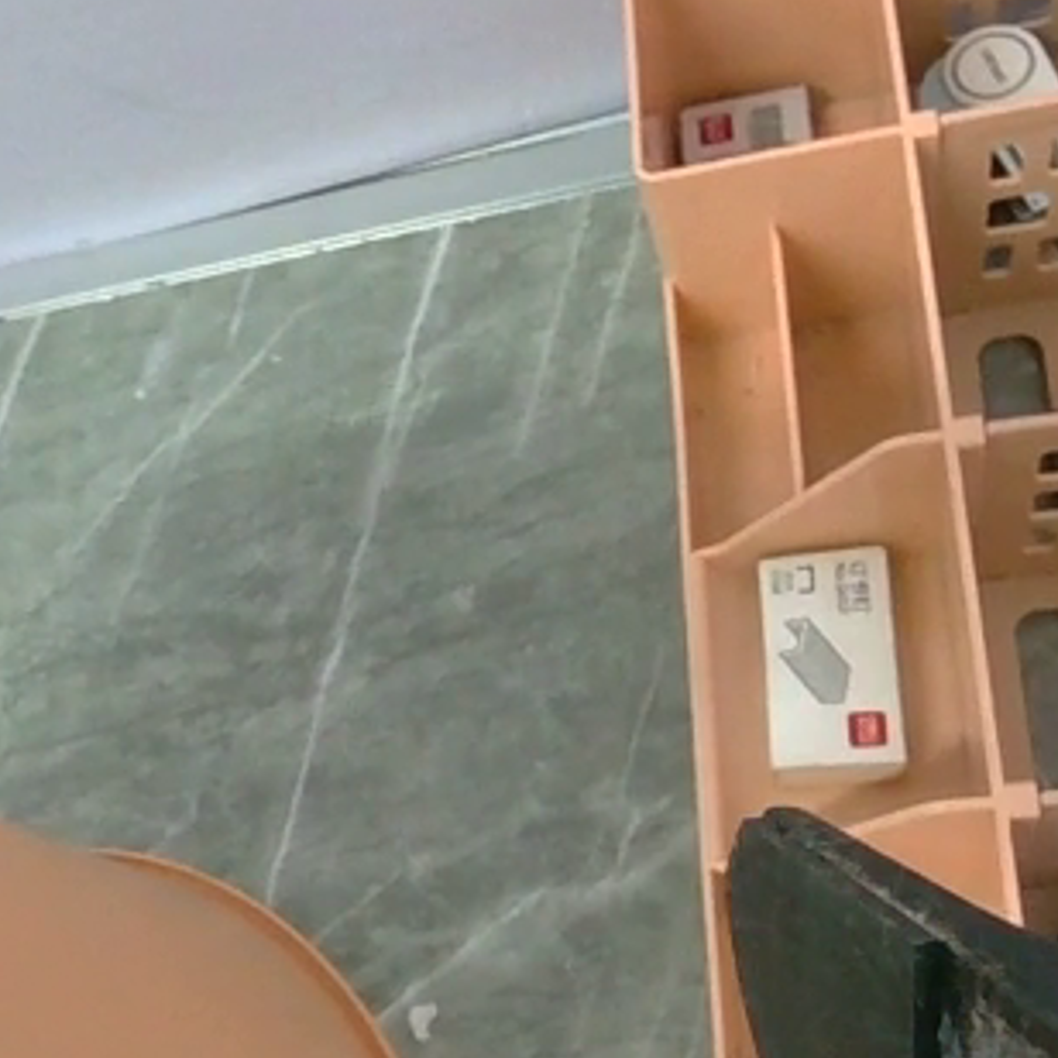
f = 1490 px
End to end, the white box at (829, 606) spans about 2 inches.
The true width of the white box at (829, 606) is 1 inch.
